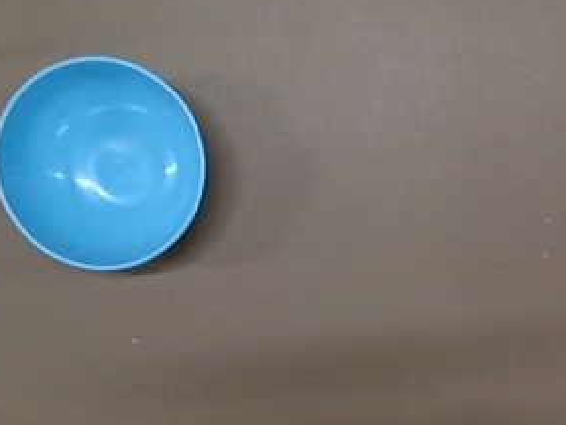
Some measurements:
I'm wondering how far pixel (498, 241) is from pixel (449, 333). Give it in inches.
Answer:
2.9 inches
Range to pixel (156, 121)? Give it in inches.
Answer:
21.2 inches
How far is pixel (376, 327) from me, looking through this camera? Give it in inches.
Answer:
21.2 inches
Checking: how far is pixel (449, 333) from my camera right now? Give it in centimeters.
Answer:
53.3 centimeters
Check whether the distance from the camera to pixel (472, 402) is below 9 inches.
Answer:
no
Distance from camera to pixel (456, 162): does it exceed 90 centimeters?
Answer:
no
